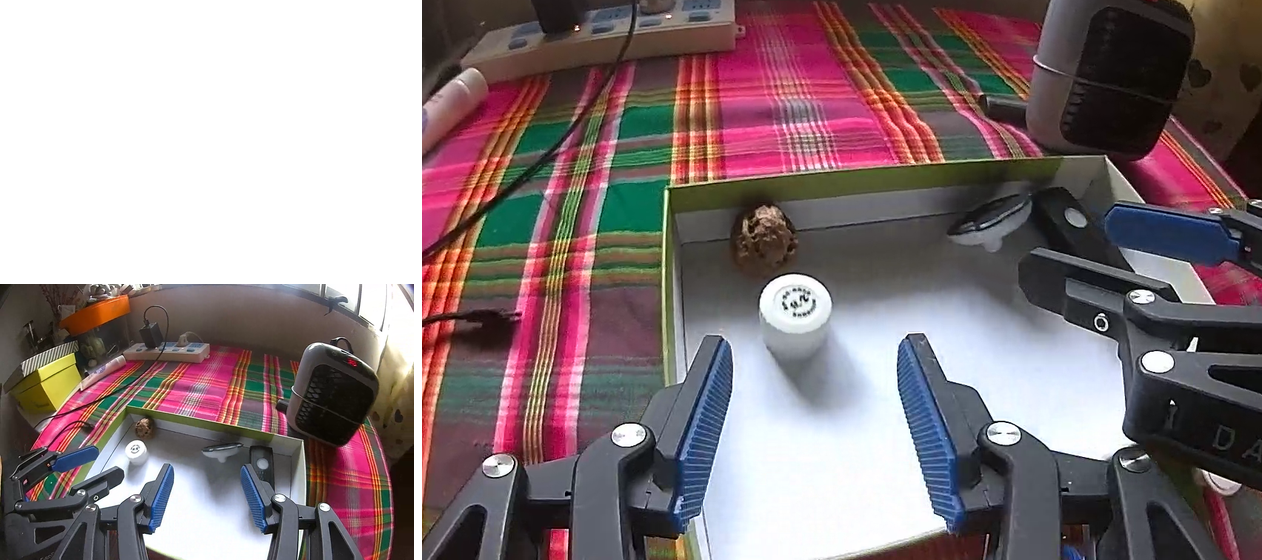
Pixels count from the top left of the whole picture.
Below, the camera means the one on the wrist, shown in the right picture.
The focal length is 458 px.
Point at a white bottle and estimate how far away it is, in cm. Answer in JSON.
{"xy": [795, 323], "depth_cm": 16.0}
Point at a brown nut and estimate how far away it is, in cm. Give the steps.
Pixel: (764, 236)
Opposite edges: (734, 260), (790, 221)
Size in the image = sqrt((790 - 734)^2 + (260 - 221)^2) = 68 px
Real size ≈ 2.8 cm
Depth = focal length * real size / size in the image = 458 * 2.8 / 68 = 18.9 cm
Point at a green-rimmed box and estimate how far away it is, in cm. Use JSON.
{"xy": [671, 274], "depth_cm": 16.2}
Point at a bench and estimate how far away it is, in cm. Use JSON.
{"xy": [784, 96], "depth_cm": 30.1}
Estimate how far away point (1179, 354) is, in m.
0.067
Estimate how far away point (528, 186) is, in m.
0.226
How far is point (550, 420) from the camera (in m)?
0.142
